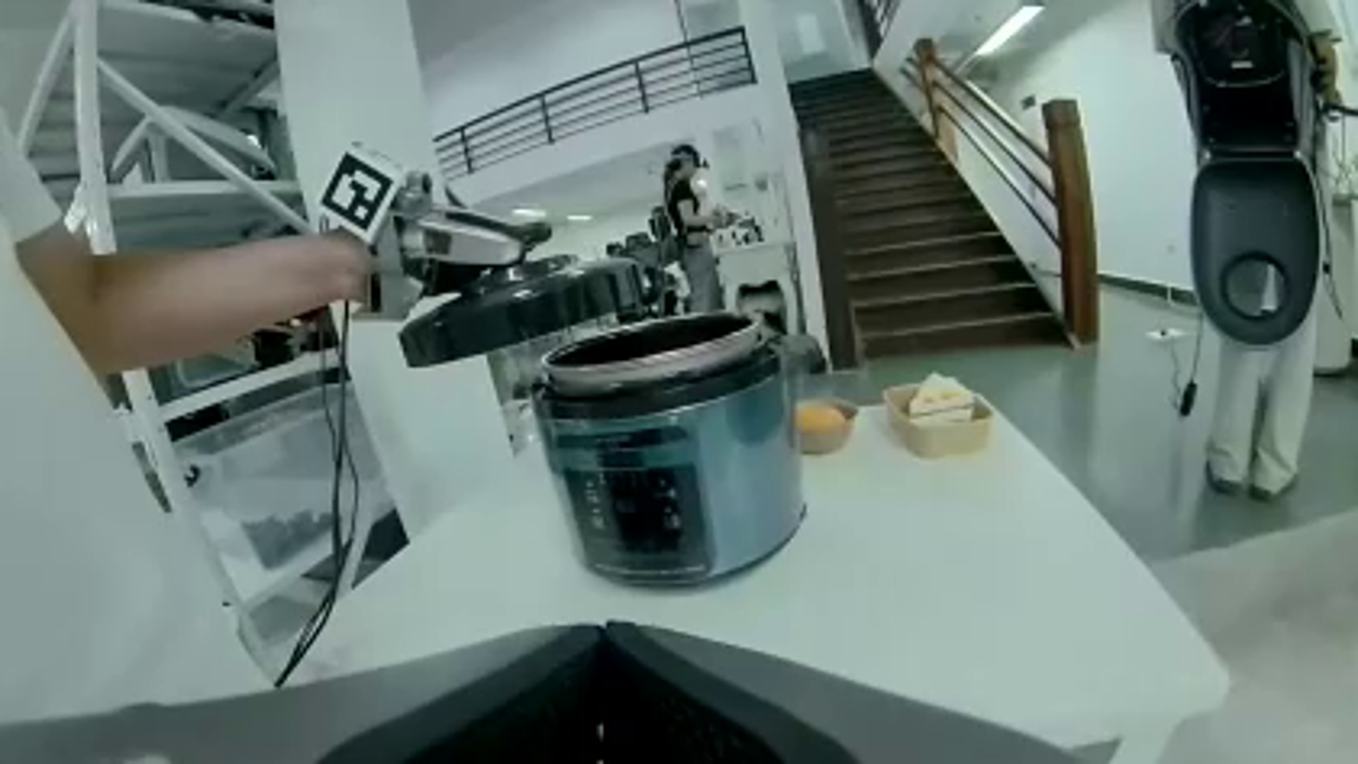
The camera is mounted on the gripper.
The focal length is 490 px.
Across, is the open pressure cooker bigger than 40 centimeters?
no
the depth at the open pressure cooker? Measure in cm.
36.1 centimeters from the camera.
